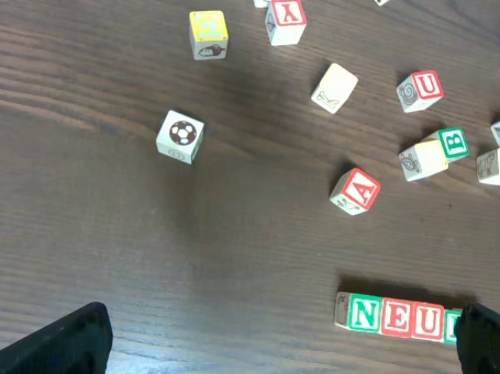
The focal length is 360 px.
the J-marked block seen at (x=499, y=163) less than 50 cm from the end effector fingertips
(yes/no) yes
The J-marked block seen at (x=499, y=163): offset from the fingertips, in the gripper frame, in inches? right by 8.8 in, down by 2.2 in, forward by 10.6 in
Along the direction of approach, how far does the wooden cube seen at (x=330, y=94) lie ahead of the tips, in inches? 10.9 in
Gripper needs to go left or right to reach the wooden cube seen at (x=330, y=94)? right
